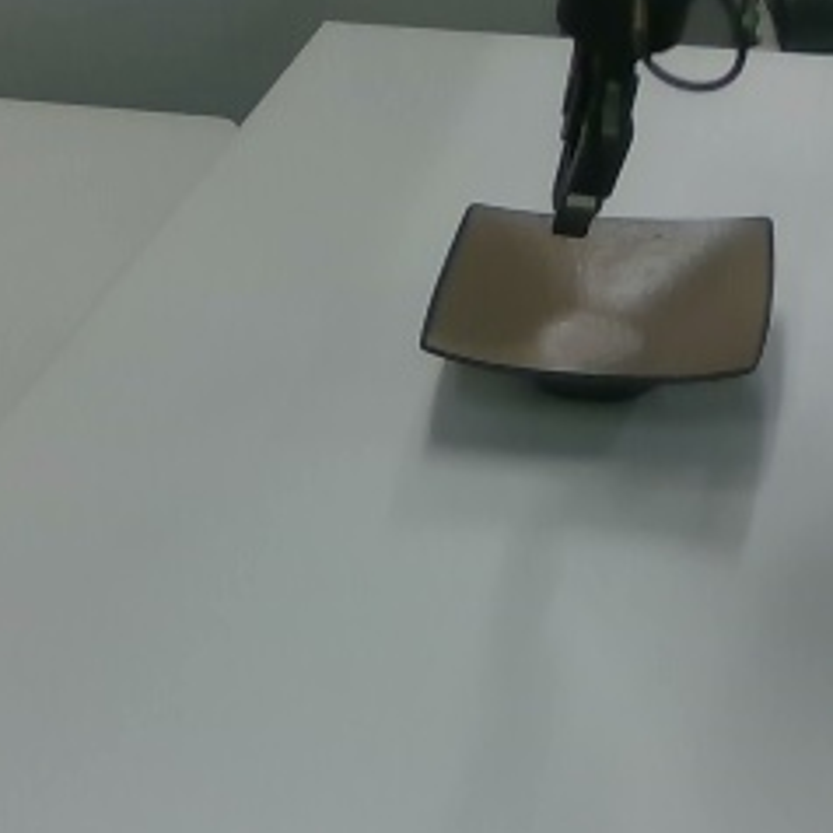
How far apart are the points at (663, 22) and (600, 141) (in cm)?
7.3
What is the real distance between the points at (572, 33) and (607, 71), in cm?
3.0
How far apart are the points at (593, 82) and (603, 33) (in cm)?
3.3
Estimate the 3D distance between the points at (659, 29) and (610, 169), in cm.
8.3
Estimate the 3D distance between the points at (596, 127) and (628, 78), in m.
0.036
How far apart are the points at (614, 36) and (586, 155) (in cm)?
6.8
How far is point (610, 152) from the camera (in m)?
1.226
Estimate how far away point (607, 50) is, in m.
1.206
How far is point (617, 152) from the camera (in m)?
1.221
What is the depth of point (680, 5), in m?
1.196
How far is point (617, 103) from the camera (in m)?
1.215
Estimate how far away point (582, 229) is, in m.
1.296
